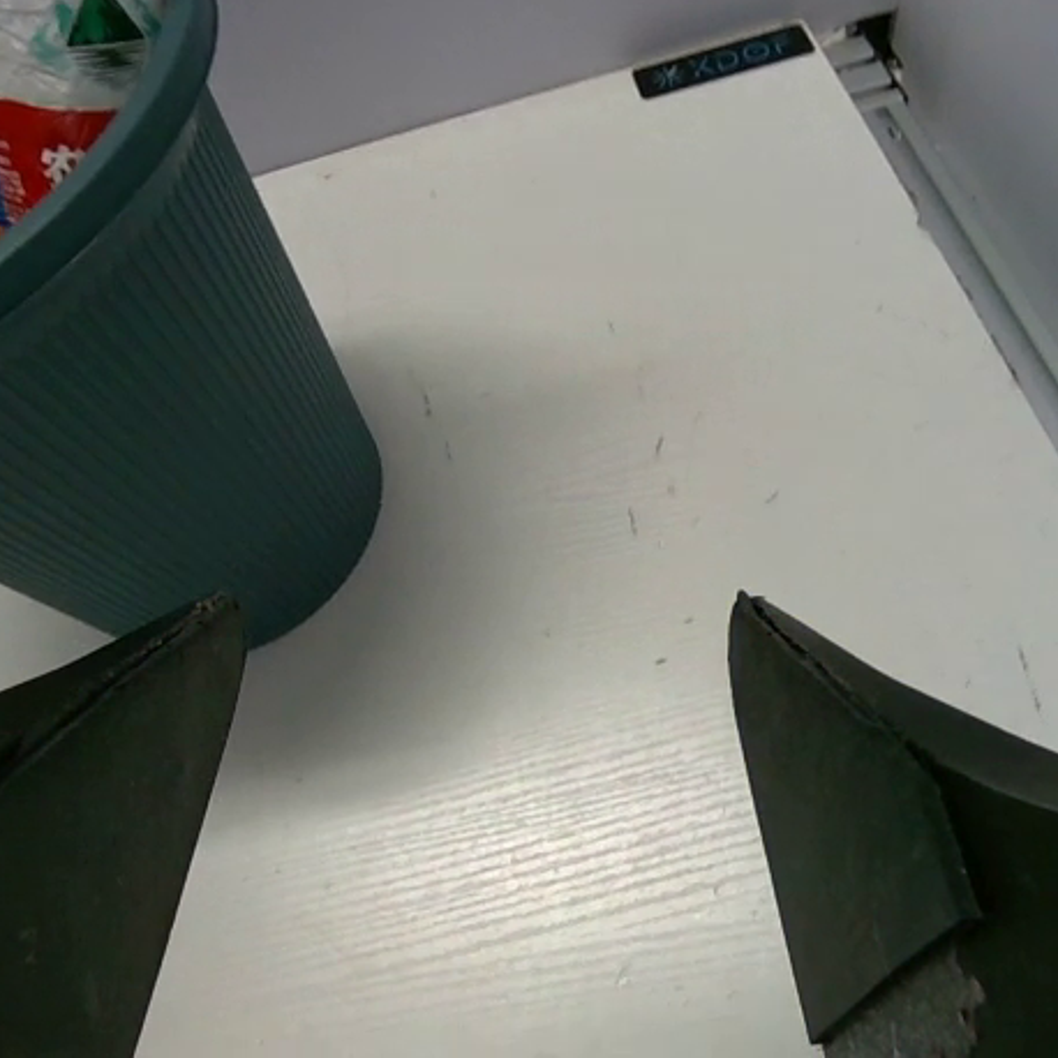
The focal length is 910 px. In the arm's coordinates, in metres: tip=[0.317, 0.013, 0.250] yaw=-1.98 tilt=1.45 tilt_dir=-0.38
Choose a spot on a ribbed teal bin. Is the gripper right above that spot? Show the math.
Ribbed teal bin: at (114, 421)
Going straight down, the gripper lands at: (644, 880)
Gap right in the image ≈ -0.132 m
Gap up in the image ≈ 0.102 m
Image right, in the arm's axes = (cos(yaw), sin(yaw)) = (cos(-1.98), sin(-1.98)) = (-0.398, -0.917)
Image up, in the arm's axes = (-sin(yaw), cos(yaw)) = (0.917, -0.398)
Move = gap right × image right + gap up × image up = -0.132 × (-0.398, -0.917) + 0.102 × (0.917, -0.398) = (0.146, 0.080) m
New position = tip + move = (0.317, 0.013) + (0.146, 0.080) = (0.463, 0.093) m
Distance to move = √(0.146² + 0.080²) = 0.166 m
Lined up (within 0.02 m)? 0.166 ≥ 0.02, so no
